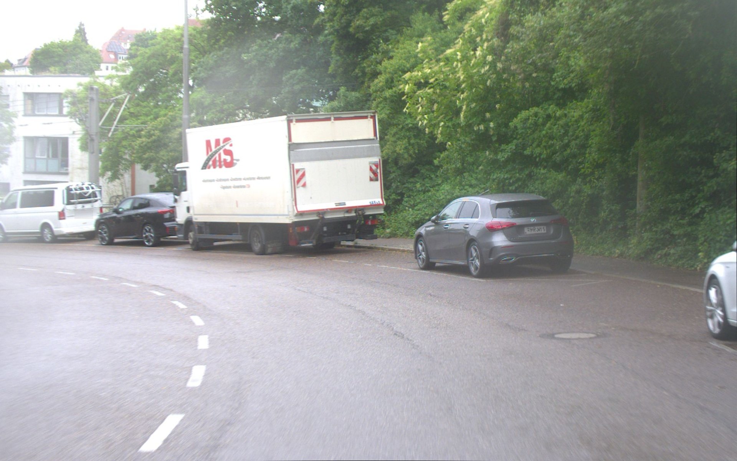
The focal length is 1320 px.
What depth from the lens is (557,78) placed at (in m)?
29.6

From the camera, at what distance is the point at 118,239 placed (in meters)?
42.3

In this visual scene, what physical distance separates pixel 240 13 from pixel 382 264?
38.5 metres

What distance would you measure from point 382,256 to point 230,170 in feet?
23.5

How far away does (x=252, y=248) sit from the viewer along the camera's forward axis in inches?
1384

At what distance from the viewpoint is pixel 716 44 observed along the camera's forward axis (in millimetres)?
21775

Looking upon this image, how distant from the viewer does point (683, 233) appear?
25.3 metres

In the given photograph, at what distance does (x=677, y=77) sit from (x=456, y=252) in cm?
505

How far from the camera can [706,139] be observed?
23.1 m

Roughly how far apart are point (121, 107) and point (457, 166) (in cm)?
3403

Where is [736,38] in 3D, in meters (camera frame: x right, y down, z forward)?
(5.97, -2.99, 21.22)

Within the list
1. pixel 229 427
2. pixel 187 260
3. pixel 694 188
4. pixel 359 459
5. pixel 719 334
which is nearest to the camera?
pixel 359 459

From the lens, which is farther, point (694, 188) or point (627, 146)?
point (627, 146)

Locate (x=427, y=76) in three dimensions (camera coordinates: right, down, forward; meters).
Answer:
(1.49, -3.61, 32.08)

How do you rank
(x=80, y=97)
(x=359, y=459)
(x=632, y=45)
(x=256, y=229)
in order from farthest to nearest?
(x=80, y=97)
(x=256, y=229)
(x=632, y=45)
(x=359, y=459)

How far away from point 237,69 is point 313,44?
478 centimetres

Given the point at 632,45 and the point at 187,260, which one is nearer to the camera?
the point at 632,45

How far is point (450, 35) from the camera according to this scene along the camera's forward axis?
3651 cm

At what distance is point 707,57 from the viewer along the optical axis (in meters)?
21.7

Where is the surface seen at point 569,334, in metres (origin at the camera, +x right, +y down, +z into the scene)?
(2.16, 1.14, 13.93)

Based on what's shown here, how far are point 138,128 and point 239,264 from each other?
128ft

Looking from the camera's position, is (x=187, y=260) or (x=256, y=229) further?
(x=256, y=229)

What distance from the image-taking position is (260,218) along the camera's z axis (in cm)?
3335
